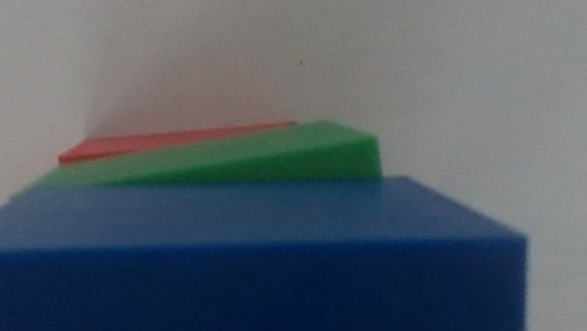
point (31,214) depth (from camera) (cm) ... 11.7
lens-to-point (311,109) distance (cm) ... 22.8
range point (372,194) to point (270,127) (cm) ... 8.9
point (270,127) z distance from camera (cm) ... 22.3
